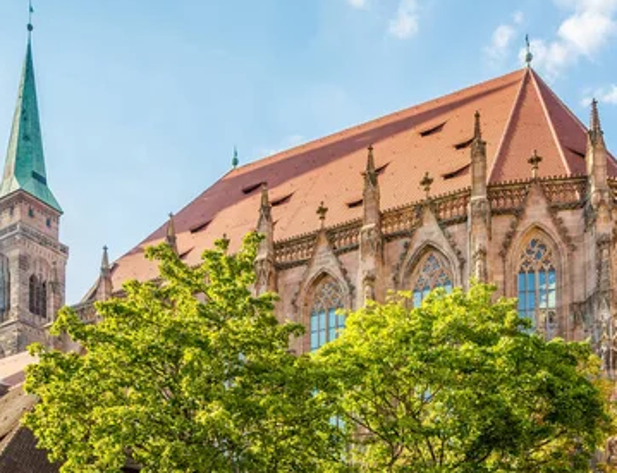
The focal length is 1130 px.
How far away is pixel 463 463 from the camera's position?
91.6 feet

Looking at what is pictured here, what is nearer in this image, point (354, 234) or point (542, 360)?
point (542, 360)

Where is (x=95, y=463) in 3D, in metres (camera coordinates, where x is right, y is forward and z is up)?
(-4.64, 24.30, -4.94)

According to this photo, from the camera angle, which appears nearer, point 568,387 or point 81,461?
point 81,461

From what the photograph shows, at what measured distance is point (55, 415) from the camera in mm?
24419

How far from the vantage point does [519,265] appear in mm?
42565

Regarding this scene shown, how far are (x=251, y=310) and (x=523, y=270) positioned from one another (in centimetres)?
1905

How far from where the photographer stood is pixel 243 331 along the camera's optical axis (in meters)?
24.9

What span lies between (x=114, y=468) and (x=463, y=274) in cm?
2237

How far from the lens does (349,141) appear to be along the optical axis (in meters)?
57.2

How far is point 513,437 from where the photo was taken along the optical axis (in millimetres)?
28181

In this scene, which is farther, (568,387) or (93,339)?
(568,387)

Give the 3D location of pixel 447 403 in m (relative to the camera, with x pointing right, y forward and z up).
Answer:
(3.44, 28.00, -4.13)

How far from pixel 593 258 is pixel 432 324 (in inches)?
533

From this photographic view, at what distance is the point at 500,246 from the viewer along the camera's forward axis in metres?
42.6

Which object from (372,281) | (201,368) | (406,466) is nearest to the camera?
(201,368)

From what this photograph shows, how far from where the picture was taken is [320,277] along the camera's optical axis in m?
48.1

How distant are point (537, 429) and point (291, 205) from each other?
2670cm

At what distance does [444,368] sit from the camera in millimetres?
28016

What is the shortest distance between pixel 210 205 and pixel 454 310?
3213 cm

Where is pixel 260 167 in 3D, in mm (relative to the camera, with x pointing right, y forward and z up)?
(-2668, 62720, 3796)

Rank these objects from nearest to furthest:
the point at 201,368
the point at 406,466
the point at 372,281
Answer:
the point at 201,368 → the point at 406,466 → the point at 372,281

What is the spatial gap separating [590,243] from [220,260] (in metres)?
19.3
